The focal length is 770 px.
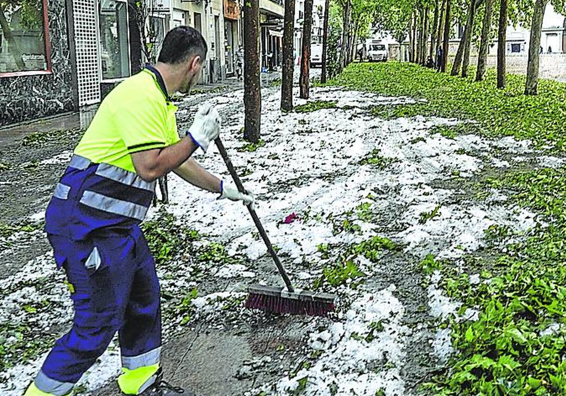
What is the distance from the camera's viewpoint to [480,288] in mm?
5034

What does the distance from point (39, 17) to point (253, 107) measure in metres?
7.50

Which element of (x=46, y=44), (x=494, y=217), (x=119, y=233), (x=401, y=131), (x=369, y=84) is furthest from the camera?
(x=369, y=84)

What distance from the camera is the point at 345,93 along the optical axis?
72.8 ft

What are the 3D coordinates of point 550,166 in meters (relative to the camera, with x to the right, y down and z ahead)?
(3.25, -0.38, 9.32)

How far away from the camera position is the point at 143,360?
366cm

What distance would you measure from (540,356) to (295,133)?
9353mm

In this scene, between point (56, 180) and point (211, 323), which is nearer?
point (211, 323)

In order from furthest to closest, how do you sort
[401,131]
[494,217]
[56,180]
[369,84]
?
[369,84] → [401,131] → [56,180] → [494,217]

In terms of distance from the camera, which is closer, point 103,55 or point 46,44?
point 46,44

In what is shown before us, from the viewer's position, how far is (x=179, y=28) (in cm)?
349

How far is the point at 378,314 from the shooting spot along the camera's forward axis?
486 cm

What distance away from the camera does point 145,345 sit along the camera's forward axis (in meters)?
3.64

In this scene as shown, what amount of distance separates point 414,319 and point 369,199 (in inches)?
129

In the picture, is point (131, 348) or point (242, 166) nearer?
point (131, 348)

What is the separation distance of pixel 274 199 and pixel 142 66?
19.3 feet

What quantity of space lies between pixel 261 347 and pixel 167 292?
1.20 meters

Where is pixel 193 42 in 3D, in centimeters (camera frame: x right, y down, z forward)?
(-40, -69, 343)

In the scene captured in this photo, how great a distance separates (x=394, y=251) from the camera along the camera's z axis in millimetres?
6173

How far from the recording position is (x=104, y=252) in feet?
10.8

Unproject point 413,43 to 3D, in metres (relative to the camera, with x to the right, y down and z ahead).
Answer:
(9.82, -11.68, 58.30)

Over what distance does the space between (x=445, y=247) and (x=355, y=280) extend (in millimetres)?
1005

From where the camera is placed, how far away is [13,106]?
15.6m
